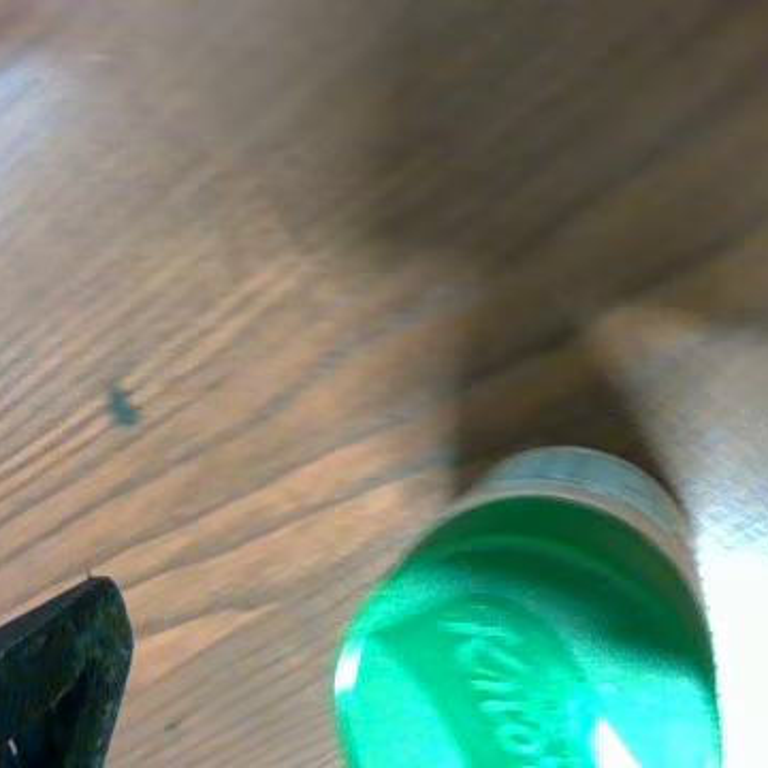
> How far apart are the jaw tips and the green cap at pixel column 525, row 653?
Measured at the fingertips, my distance to the green cap at pixel column 525, row 653 is 14 mm.
